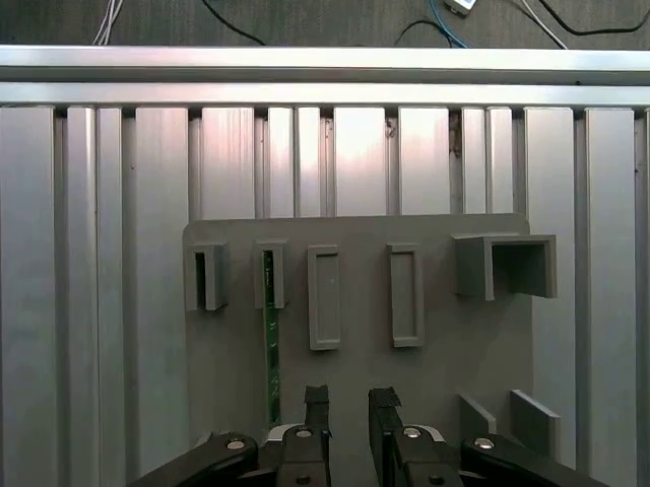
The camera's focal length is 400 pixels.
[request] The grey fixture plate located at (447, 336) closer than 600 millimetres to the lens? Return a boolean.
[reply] true
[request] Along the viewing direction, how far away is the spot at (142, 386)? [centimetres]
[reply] About 24.0 centimetres.
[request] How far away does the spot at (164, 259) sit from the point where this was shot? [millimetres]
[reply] The spot at (164, 259) sits about 241 millimetres away.
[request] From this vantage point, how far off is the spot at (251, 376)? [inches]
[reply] The camera is 9.2 inches from the spot at (251, 376).
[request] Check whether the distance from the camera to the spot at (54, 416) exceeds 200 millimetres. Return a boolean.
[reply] true
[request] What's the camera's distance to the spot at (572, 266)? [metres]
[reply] Around 0.250 metres.
